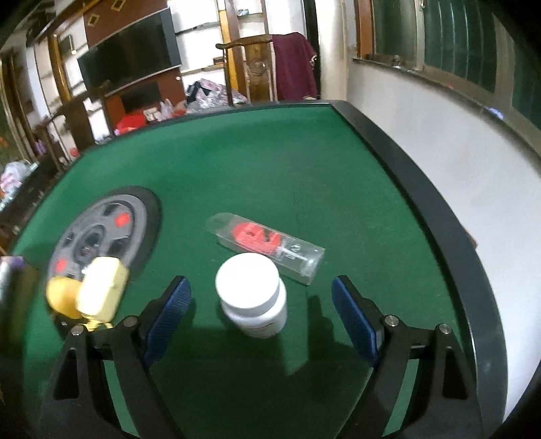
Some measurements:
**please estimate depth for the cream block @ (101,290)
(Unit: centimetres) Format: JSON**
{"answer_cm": 13.8}

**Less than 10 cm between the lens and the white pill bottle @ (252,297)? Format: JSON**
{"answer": true}

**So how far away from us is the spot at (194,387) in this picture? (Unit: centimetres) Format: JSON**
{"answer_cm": 10.5}

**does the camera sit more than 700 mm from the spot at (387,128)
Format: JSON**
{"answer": true}

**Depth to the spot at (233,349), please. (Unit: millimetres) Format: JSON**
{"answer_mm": 125}

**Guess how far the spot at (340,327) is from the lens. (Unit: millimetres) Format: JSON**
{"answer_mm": 127}

